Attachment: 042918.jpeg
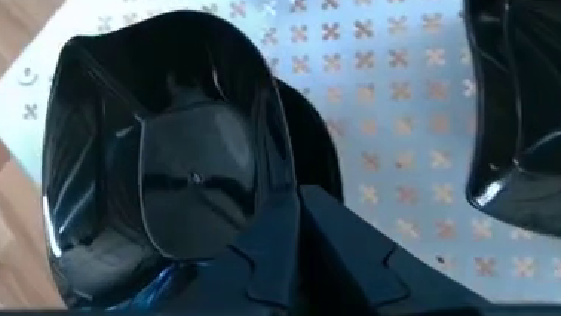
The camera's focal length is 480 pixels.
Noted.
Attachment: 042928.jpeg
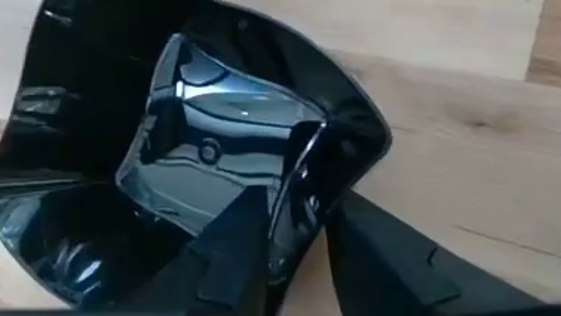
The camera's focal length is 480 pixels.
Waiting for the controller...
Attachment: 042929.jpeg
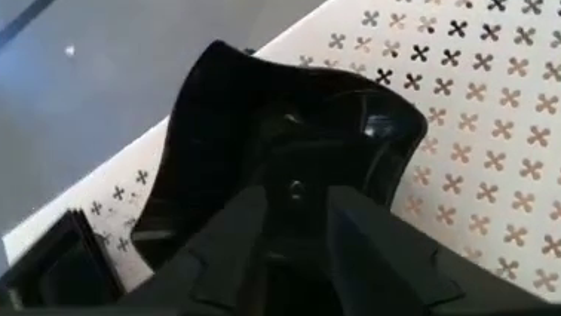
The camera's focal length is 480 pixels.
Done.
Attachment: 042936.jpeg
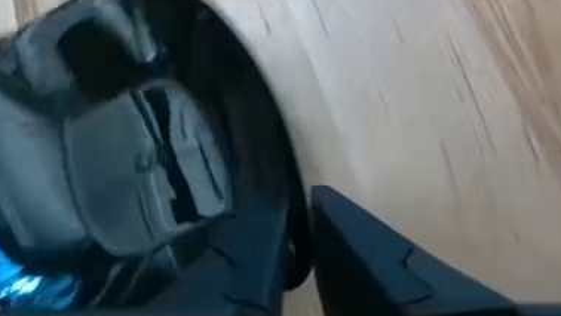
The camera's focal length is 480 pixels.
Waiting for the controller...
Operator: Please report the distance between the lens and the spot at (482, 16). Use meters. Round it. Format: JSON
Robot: {"estimate_m": 0.13}
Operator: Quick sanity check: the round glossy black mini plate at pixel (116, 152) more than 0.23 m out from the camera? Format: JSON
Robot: {"estimate": false}
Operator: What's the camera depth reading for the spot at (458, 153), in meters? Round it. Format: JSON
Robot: {"estimate_m": 0.12}
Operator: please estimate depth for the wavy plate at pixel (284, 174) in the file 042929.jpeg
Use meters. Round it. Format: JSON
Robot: {"estimate_m": 0.17}
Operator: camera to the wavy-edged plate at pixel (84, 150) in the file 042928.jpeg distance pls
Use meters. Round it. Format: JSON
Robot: {"estimate_m": 0.14}
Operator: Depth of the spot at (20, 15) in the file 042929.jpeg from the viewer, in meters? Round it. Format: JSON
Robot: {"estimate_m": 1.87}
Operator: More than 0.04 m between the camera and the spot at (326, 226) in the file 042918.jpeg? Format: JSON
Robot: {"estimate": true}
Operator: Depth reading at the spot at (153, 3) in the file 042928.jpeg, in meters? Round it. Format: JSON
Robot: {"estimate_m": 0.14}
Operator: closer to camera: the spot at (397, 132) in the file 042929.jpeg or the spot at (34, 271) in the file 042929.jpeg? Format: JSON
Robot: {"estimate": "spot at (397, 132) in the file 042929.jpeg"}
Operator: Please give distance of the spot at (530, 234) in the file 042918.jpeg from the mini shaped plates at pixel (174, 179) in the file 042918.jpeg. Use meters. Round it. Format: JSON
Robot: {"estimate_m": 0.11}
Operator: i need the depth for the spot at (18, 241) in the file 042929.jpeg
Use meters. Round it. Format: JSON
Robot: {"estimate_m": 0.26}
